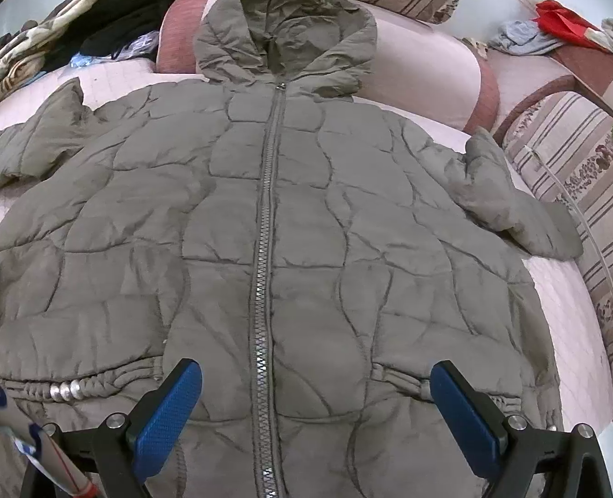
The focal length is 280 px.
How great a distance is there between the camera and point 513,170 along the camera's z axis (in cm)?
54.2

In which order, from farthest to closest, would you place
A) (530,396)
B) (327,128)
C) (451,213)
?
(327,128), (451,213), (530,396)

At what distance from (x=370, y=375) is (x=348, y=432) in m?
0.036

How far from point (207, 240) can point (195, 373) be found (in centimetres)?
10.5

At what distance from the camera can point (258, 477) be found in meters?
0.100

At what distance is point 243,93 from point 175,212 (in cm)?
22.7

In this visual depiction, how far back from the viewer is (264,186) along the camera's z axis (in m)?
0.235

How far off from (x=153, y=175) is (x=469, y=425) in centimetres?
25.9

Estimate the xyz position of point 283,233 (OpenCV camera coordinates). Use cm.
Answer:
(-1.7, -1.1, 20.4)

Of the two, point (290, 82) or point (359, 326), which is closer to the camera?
point (359, 326)

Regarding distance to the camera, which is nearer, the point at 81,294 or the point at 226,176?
the point at 81,294

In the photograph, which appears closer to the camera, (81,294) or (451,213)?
(81,294)

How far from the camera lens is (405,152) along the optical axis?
342 millimetres

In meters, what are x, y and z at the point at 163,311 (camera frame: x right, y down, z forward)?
(-0.079, 0.033, 0.138)

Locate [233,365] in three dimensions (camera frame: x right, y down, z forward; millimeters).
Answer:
(-38, 58, 130)

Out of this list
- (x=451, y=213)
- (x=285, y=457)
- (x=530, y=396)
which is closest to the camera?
(x=285, y=457)

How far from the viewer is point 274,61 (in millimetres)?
397

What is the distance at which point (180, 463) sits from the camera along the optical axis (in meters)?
0.090

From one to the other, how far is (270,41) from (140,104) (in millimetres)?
237

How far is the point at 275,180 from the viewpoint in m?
0.244

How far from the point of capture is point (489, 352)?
0.526ft

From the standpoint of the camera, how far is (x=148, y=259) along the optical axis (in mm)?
157

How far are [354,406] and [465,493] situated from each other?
4.06 inches
